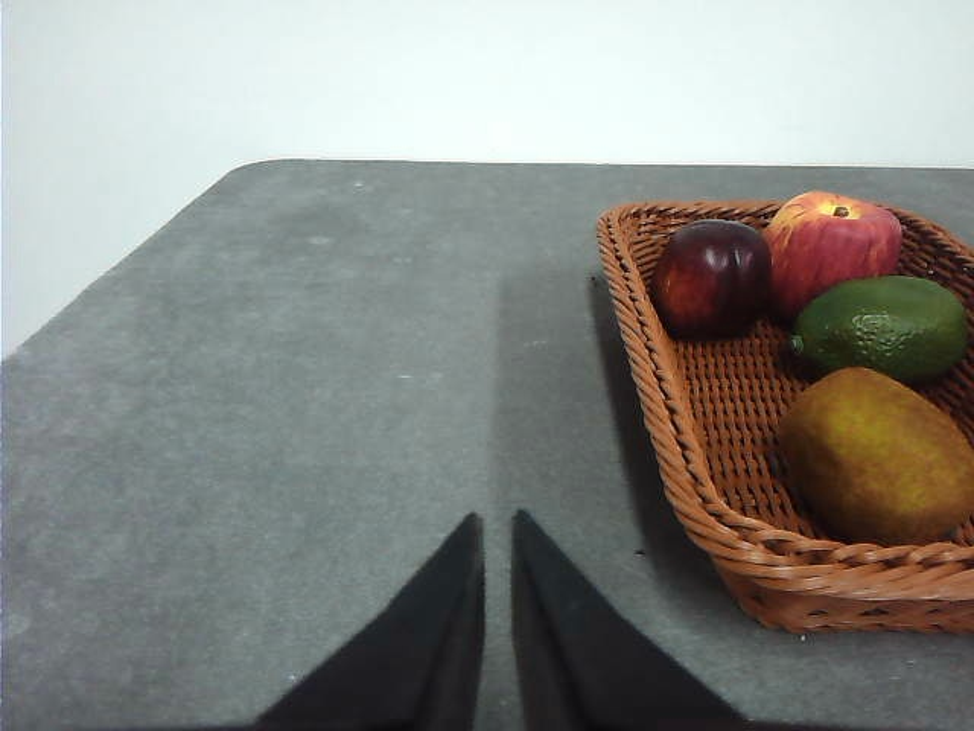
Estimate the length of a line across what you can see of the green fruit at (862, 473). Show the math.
True size ≈ 5.8 cm
Endpoints: (816, 512), (939, 410)
Size in pixels = √((939 - 816)² + (512 - 410)²) = 160 px
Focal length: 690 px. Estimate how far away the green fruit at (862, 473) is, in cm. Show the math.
Distance from the camera = focal length × true size / size in pixels = 690 × 5.8 / 160 = 25.0 cm
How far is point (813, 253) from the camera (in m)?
0.362
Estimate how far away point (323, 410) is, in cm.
35.2
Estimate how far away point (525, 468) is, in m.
0.315
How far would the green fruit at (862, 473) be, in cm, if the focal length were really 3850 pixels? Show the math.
Distance from the camera = focal length × true size / size in pixels = 3850 × 5.8 / 160 = 139.6 cm
